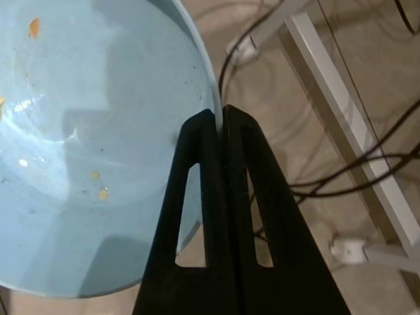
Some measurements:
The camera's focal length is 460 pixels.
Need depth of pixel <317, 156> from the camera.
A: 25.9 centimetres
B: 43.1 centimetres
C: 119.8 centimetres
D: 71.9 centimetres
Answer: D
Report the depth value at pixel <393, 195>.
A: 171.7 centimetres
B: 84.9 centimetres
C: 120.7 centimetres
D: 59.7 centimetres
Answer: D
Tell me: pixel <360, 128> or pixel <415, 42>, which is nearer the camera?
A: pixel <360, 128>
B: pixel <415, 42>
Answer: A
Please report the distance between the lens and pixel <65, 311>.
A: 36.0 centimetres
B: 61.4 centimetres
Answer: B
